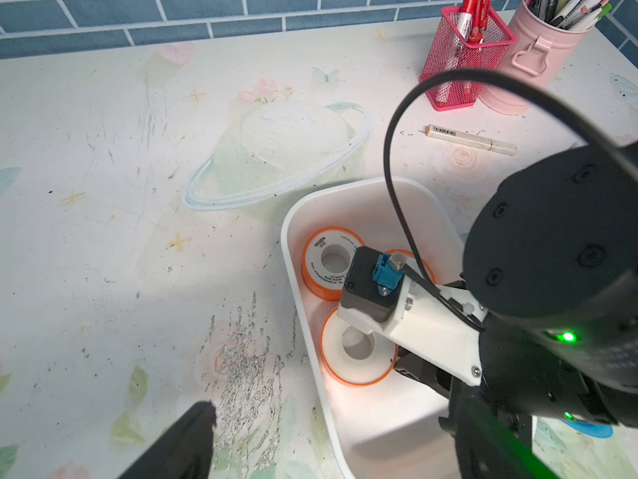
I need the approach-axis distance from the fingertips to the red basket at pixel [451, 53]. [cm] Answer in a sentence.
Measured along the approach axis, the fingertips are short of the red basket by 39.2 cm.
Left or right of the claw is the red basket? Answer in a sentence.
With the gripper as reference, the red basket sits to the right.
what's the forward distance to the orange tape roll at pixel [332, 245] from the fingertips along the gripper's axis
[cm] Answer in a sentence.
Looking down the gripper's axis, the fingertips are behind the orange tape roll at pixel [332, 245] by 20.7 cm.
Is my end effector aligned on the orange tape roll at pixel [332, 245] inside 2.8 cm? Return a boolean.
false
